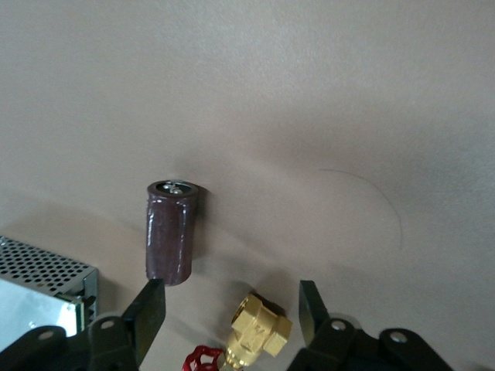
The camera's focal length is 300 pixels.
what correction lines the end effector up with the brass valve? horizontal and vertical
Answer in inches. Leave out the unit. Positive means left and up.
[-0.6, -1.1]
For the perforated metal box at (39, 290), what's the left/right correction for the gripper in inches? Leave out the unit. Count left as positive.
5.3
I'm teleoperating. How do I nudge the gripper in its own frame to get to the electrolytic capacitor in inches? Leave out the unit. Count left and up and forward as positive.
[1.5, 1.3, 0.7]
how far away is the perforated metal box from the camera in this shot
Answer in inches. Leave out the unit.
8.0
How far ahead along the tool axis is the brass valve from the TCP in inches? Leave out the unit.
0.7
